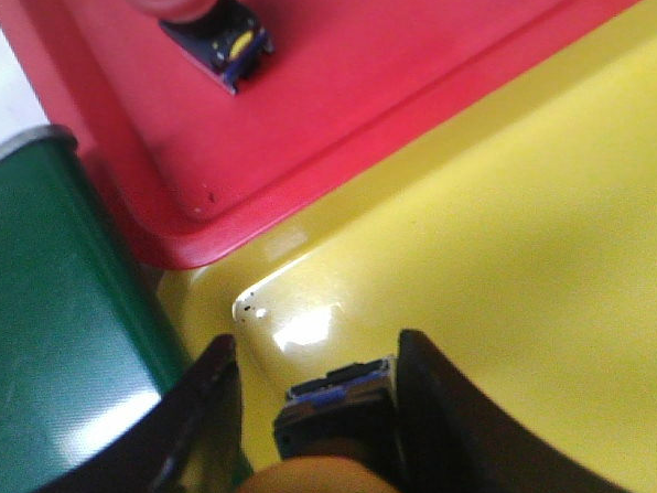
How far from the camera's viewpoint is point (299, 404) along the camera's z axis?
0.12 meters

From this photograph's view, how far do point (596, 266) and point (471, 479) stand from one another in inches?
7.27

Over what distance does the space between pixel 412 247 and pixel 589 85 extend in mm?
102

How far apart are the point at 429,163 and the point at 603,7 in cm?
8.8

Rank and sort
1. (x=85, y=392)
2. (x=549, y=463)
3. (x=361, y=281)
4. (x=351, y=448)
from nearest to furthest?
(x=549, y=463)
(x=351, y=448)
(x=85, y=392)
(x=361, y=281)

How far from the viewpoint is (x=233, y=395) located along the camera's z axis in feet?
0.33

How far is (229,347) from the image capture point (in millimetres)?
105

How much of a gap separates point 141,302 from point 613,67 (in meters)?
0.21

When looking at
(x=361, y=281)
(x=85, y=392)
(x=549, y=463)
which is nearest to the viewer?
(x=549, y=463)

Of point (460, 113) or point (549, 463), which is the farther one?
point (460, 113)

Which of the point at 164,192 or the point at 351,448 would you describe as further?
the point at 164,192

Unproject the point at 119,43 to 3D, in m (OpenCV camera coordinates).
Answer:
(-0.102, -0.099, 0.262)

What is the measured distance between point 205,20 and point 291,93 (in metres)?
0.06

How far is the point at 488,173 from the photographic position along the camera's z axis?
23.6cm

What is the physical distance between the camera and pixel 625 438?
0.22 metres

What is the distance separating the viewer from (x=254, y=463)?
0.626 ft

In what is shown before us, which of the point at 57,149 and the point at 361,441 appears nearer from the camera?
the point at 361,441

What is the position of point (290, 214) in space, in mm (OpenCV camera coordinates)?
(-15, -13, 212)

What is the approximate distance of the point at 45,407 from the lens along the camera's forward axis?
0.572 ft

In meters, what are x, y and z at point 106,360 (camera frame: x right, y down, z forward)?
(-0.071, 0.036, 0.174)

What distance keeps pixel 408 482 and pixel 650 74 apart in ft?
0.69

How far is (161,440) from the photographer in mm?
76

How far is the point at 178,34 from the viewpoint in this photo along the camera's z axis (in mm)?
214
